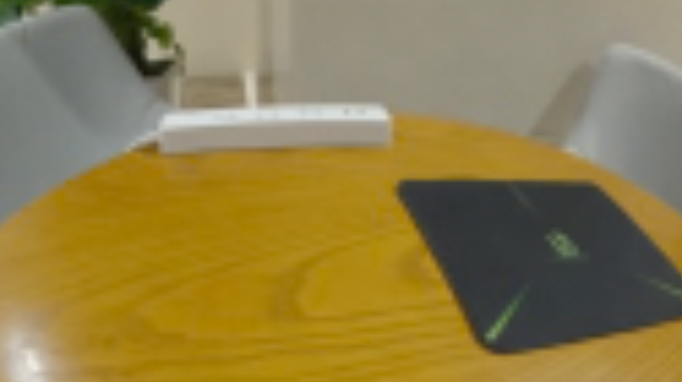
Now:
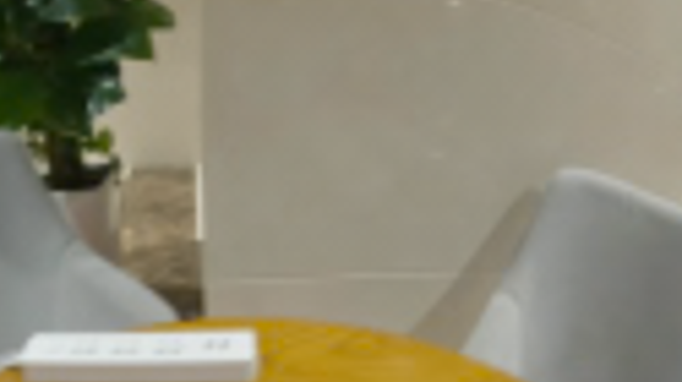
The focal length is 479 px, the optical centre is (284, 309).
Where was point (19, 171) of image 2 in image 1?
[98, 39]
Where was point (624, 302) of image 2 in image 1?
[677, 168]
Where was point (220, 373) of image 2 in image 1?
[361, 134]
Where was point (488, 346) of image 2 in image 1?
hidden
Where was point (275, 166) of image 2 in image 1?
[359, 19]
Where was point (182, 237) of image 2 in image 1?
hidden
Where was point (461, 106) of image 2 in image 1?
out of view
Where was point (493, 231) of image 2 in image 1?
[555, 98]
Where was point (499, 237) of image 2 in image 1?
[560, 104]
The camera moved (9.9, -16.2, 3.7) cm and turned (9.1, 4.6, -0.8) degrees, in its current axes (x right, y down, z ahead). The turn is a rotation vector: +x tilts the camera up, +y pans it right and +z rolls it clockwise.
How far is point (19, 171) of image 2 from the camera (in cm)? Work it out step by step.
In image 1: (98, 39)
Lens distortion: too large to triangulate
Depth ≈ 88.4 cm
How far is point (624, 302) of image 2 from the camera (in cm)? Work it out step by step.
In image 1: (677, 168)
Lens distortion: too large to triangulate
Depth ≈ 82.3 cm
